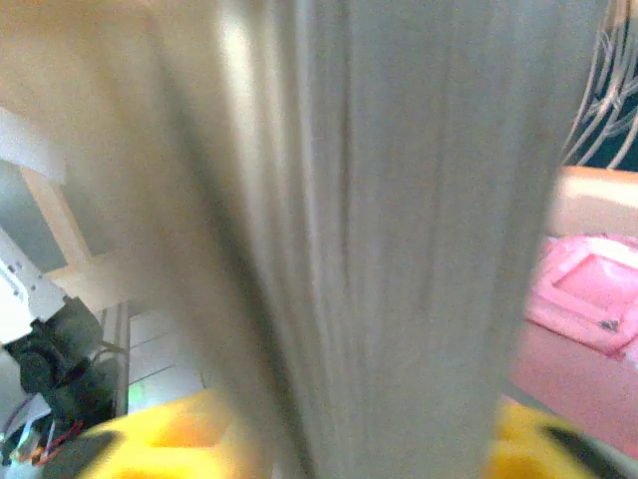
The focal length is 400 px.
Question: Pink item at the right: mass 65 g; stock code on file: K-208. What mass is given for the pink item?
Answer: 65 g

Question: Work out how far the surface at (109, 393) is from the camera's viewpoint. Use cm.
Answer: 52.2

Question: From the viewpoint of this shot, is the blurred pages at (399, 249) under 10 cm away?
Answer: yes

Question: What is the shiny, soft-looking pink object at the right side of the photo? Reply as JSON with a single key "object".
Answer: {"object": "pink bag"}

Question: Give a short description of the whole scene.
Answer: A large, blurry, pale grey object with lengthwise streaks, like the edges of pages, fills the middle of the view very close to the camera. Yellow parts with dark tips show at the bottom on either side of it, and a pink item lies to the right. Black and white equipment with coloured wires is at the lower left, and loose grey cables hang at the upper right.

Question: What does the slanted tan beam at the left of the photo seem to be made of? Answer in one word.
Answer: Wood

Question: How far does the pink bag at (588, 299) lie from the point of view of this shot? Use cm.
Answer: 41.4

